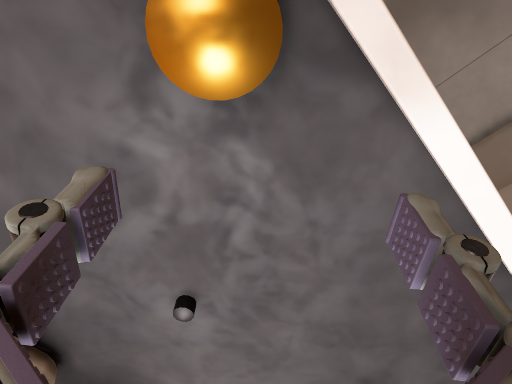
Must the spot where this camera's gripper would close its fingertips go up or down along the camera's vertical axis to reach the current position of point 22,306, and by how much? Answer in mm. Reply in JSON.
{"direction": "down", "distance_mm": 23}

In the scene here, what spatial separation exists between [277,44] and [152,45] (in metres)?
0.06

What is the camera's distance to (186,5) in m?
0.15

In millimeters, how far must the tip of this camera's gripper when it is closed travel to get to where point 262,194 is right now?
86

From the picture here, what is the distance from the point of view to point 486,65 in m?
0.89

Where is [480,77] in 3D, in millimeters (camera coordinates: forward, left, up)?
(906, -566, 289)

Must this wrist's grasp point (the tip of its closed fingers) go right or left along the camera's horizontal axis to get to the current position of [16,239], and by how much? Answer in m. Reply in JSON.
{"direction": "left", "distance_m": 0.065}

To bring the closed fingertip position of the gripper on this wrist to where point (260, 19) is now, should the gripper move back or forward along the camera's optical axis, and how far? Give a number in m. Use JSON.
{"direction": "forward", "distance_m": 0.019}

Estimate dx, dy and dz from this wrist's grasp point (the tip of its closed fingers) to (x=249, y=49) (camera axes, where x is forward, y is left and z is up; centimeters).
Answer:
(2.3, 0.3, 6.9)

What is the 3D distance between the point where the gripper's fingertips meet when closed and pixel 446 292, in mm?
70

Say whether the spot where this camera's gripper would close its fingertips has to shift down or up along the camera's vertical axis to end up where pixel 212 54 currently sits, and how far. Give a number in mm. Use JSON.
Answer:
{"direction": "up", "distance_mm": 67}

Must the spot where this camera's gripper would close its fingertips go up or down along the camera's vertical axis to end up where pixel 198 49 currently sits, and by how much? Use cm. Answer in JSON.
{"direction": "up", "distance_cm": 6.9}

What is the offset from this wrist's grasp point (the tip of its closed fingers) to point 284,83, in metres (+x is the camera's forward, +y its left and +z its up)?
(0.050, -0.015, 0.062)

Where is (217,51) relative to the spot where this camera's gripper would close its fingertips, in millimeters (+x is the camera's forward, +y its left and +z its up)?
(23, 17, 68)

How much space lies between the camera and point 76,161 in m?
0.22

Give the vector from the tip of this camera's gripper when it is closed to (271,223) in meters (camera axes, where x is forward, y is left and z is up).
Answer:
(0.097, -0.010, -0.016)

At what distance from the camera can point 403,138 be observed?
0.668 ft

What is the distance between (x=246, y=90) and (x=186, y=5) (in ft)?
0.15

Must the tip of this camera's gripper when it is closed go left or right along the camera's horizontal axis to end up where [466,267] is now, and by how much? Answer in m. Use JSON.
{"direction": "right", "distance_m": 0.059}

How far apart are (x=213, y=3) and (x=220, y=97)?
4.3 cm
